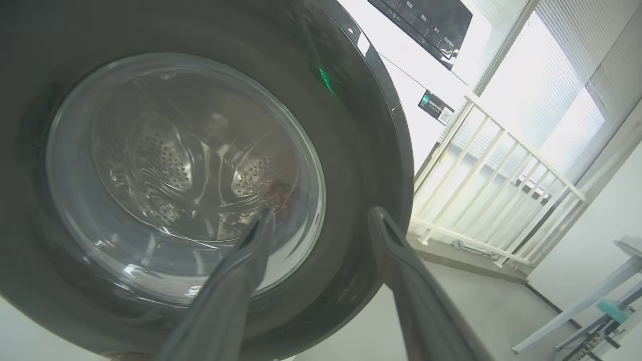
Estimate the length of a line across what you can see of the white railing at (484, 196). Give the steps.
True size ≈ 87.1 cm
Endpoints: (446, 241), (529, 145)
Size in the image = √((529 − 446)² + (241 − 145)²) = 127 px
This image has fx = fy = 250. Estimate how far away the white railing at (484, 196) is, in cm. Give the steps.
Distance = focal length × true size / size in the image = 250 × 87.1 / 127 = 171.5 cm
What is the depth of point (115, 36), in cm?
20.6
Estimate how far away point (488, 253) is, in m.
2.010
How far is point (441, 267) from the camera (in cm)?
169.6
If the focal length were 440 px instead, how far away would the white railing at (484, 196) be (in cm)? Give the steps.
Distance = focal length × true size / size in the image = 440 × 87.1 / 127 = 301.8 cm
